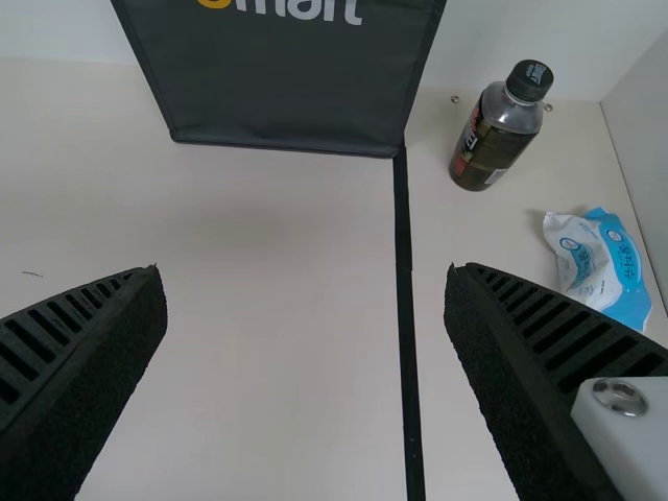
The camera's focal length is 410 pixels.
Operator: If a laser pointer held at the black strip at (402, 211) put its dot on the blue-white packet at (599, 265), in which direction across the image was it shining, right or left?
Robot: right
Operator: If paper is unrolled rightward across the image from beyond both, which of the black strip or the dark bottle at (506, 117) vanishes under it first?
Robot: the black strip
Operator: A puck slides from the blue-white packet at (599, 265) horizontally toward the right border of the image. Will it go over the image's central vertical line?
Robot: no
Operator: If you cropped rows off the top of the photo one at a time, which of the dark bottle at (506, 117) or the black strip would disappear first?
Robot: the dark bottle
